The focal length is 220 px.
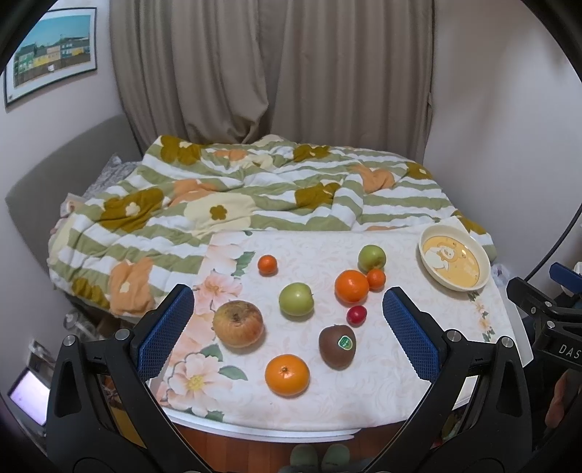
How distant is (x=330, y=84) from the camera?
1209 mm

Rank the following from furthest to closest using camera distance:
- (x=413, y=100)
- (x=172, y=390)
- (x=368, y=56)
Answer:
(x=413, y=100) → (x=368, y=56) → (x=172, y=390)

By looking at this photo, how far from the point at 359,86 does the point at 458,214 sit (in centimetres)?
99.1

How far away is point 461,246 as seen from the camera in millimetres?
430

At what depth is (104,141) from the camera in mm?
968

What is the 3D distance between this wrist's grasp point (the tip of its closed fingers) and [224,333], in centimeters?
19.3

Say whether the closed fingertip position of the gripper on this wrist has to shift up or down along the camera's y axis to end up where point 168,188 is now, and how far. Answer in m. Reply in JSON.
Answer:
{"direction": "up", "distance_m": 0.190}

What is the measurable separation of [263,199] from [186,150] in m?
0.527

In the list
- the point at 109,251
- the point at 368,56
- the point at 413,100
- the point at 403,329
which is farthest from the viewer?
the point at 413,100

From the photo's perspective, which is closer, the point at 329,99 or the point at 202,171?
the point at 202,171

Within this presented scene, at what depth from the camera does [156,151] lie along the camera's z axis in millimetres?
977

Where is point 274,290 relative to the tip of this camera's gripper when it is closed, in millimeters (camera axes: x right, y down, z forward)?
(-25, 82, 248)

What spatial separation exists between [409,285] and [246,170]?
86.3cm

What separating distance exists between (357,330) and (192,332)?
0.868 ft

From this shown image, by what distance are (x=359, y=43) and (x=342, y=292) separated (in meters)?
1.406

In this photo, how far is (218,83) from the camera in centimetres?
113.3

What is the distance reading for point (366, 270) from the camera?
39.1 cm

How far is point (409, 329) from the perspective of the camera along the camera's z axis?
0.080m

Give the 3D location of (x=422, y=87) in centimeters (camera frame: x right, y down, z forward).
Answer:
(88.0, -89.4, 108.3)

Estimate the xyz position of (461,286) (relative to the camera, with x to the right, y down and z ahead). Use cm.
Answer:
(32.2, 11.9, 31.4)

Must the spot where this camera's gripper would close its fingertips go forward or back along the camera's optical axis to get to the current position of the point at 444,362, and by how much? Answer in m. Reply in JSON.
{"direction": "back", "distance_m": 0.077}

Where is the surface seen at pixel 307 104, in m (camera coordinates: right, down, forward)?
(0.120, -0.776, 1.324)

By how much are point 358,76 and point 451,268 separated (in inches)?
50.10

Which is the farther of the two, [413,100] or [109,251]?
[413,100]

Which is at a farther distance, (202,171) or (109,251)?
(202,171)

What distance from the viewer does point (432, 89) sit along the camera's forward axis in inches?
41.03

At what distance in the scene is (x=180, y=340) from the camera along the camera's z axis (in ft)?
0.958
